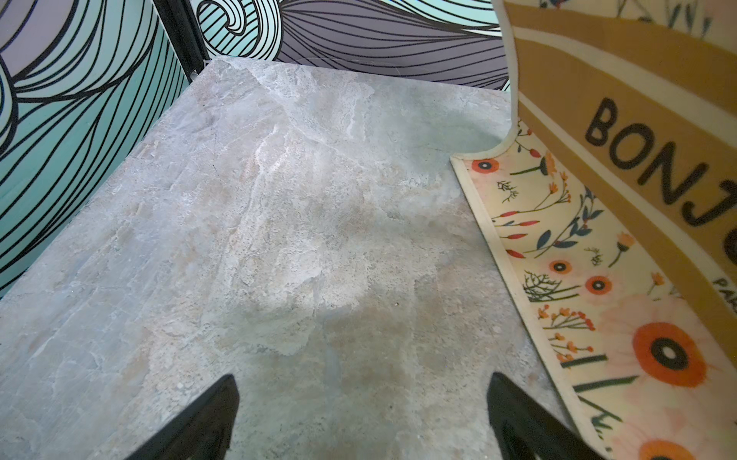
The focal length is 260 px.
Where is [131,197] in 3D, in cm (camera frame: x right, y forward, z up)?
(-19.4, 21.5, 3.0)

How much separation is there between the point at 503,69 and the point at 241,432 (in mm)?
471

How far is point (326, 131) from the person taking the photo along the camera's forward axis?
28.1 centimetres

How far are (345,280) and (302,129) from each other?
0.175 metres

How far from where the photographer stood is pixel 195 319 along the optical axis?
0.166 metres

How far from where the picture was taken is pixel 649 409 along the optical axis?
154mm

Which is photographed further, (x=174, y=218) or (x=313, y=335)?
(x=174, y=218)

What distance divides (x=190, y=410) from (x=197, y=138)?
26.2 centimetres

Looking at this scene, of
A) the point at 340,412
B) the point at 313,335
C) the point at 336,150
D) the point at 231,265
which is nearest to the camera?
the point at 340,412

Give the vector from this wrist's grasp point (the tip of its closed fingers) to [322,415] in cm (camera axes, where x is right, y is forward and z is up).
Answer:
(-2.2, 4.9, -4.2)

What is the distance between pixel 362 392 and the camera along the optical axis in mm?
150

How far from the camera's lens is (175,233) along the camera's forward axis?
0.656 feet

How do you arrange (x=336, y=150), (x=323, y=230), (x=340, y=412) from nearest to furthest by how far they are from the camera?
(x=340, y=412)
(x=323, y=230)
(x=336, y=150)

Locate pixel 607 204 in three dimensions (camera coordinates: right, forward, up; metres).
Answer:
(0.172, 0.181, 0.020)

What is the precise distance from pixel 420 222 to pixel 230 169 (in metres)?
0.181

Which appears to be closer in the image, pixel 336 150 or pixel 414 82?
pixel 336 150

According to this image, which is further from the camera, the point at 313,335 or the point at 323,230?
the point at 323,230

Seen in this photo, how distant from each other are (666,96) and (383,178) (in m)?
0.179

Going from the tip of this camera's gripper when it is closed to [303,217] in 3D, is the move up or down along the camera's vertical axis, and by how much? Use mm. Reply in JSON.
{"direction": "up", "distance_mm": 65}

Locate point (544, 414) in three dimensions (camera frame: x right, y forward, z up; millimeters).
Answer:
(50, 70, -46)

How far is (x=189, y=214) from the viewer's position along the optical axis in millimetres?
211

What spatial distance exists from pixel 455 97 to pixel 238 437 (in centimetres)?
38.3

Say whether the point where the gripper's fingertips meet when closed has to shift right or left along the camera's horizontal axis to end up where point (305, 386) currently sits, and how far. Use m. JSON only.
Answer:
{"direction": "left", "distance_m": 0.033}

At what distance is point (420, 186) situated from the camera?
0.803 ft

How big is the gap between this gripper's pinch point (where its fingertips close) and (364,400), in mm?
66

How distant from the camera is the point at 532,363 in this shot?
16.5cm

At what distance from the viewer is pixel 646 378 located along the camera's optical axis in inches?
6.43
